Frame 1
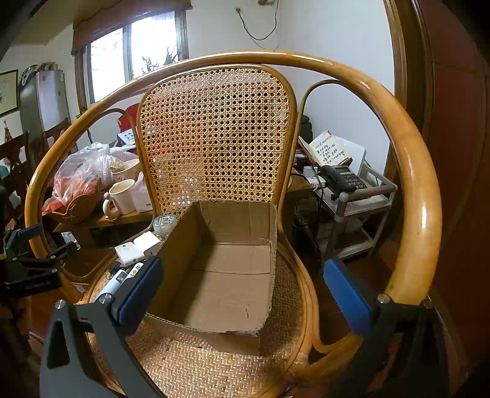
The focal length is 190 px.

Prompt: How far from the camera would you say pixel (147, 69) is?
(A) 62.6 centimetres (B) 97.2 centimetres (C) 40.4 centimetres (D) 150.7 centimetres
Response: D

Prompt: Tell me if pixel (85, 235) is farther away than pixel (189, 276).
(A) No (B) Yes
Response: B

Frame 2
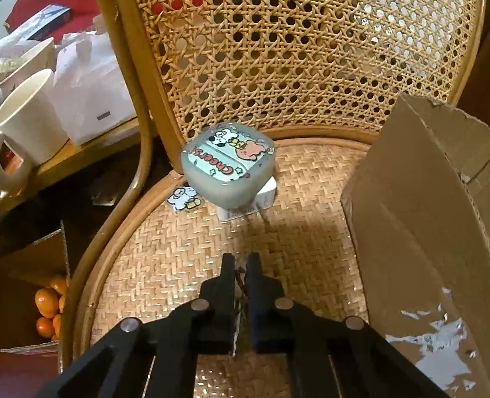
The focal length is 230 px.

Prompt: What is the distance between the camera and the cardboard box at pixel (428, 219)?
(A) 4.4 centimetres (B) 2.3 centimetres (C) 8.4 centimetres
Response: C

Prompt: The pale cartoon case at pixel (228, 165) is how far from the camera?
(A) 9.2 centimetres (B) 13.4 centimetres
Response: B

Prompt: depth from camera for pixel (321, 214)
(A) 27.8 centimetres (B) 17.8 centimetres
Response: B

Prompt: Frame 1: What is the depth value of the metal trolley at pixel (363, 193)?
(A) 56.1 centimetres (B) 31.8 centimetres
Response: A

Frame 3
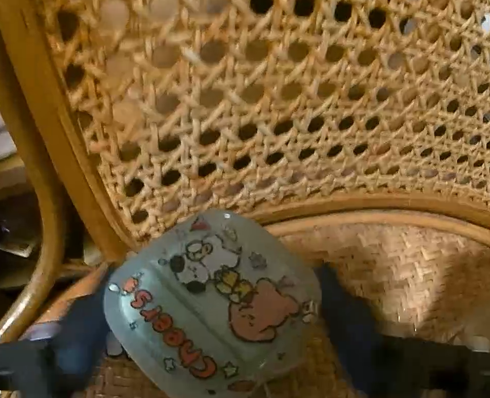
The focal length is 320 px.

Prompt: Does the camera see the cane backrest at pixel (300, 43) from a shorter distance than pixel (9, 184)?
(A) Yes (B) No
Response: A

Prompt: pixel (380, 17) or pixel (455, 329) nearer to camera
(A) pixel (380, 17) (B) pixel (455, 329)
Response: A

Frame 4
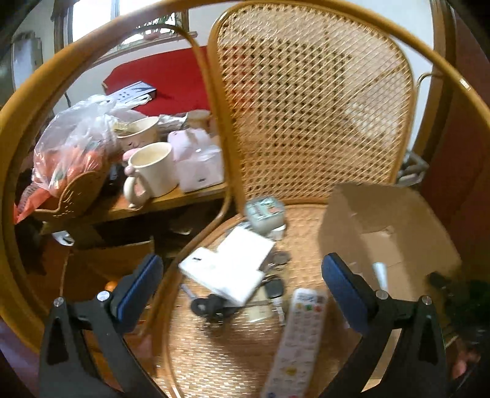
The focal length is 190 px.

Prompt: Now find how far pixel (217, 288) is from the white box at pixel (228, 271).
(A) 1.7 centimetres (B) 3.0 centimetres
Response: B

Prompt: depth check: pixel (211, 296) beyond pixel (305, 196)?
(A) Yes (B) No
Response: B

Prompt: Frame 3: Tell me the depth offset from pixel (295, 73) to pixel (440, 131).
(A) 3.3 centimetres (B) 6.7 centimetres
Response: A

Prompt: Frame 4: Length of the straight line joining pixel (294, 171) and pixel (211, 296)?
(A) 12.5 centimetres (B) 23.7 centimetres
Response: B

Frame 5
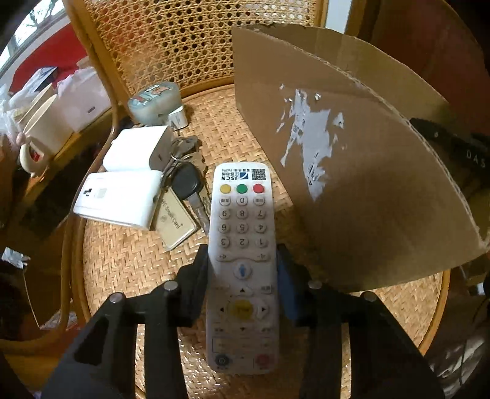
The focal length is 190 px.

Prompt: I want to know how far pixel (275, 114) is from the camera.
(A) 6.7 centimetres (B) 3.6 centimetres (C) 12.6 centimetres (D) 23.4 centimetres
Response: C

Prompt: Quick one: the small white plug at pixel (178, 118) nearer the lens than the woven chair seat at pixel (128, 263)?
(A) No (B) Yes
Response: A

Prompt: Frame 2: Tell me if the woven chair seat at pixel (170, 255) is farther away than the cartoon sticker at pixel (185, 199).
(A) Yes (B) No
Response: B

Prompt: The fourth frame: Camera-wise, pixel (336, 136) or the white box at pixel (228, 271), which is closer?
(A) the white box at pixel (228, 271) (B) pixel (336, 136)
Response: A

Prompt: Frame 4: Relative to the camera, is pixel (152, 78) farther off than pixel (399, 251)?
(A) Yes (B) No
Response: A

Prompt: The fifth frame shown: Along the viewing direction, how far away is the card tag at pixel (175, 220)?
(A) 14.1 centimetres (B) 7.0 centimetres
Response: A

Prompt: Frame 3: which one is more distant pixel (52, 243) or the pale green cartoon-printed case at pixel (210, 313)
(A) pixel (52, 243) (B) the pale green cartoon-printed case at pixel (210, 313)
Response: A

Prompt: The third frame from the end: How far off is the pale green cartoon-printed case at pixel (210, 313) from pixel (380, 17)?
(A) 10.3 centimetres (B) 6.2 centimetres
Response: A

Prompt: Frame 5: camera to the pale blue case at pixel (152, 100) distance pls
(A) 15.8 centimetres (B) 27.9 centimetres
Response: A

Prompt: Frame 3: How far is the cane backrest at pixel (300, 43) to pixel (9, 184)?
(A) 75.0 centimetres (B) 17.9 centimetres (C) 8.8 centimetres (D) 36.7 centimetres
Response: B

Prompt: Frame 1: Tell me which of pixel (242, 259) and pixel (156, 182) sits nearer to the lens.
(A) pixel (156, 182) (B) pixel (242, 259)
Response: B

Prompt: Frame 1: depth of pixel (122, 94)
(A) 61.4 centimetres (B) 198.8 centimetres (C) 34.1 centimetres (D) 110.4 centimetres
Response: C

